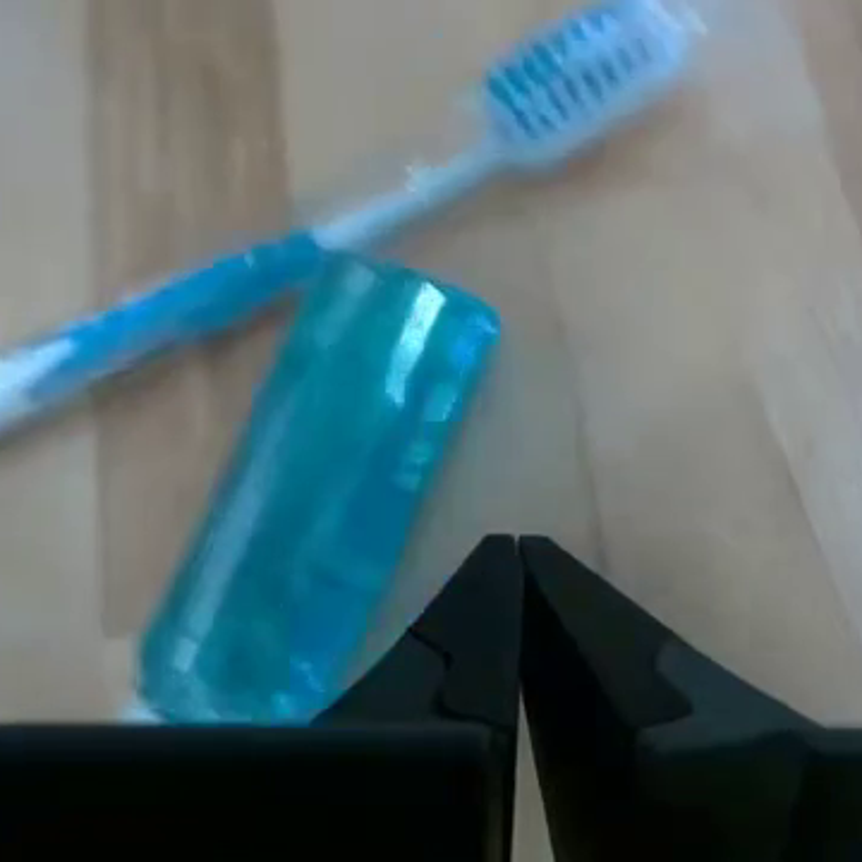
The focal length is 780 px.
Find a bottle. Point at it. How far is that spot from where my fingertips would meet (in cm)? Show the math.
Where the fingertips would meet: at (519, 566), depth ≈ 10.9 cm
Bottle: at (259, 626), depth ≈ 10.5 cm
Forward = object depth - fingertip depth = 10.5 - 10.9 = -0.4 cm
Right of the fingertips ≈ -3.6 cm
Down from the fingertips ≈ 0.8 cm
Distance = √(forward² + right² + down²) = √((-0.4)² + (-3.6)² + 0.8²) = 3.7 cm
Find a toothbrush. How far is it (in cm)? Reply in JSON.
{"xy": [595, 68], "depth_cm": 10.9}
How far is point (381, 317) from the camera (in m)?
0.108
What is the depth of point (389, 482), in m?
0.107
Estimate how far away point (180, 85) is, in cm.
15.6
